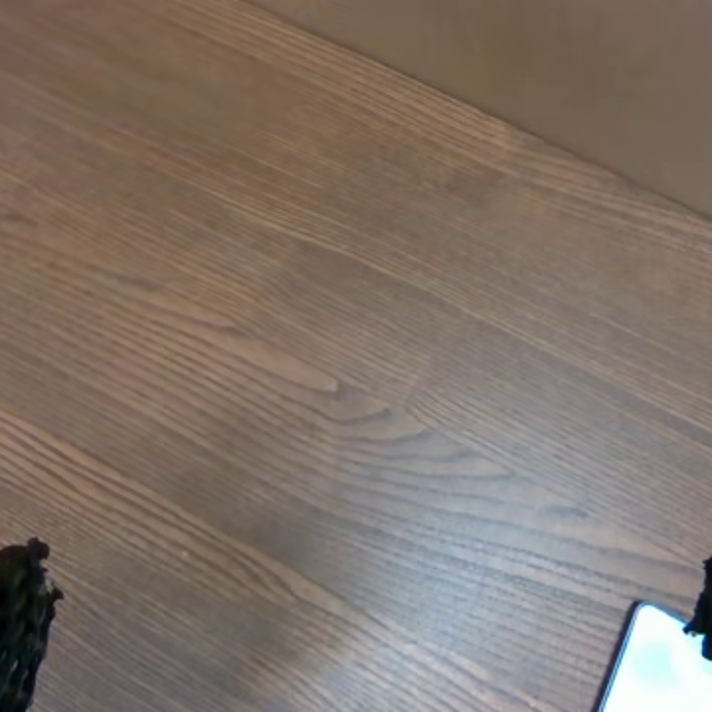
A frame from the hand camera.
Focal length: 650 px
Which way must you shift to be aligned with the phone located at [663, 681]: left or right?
Right, judging by the image.
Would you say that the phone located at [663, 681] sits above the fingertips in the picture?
No.
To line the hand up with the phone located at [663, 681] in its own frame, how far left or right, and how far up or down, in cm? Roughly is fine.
Move 19 centimeters to the right and 28 centimeters down.
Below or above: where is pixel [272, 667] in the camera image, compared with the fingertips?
Pixel [272, 667] appears below the fingertips in the camera image.
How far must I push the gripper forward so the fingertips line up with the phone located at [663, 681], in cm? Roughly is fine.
19 centimeters ahead.
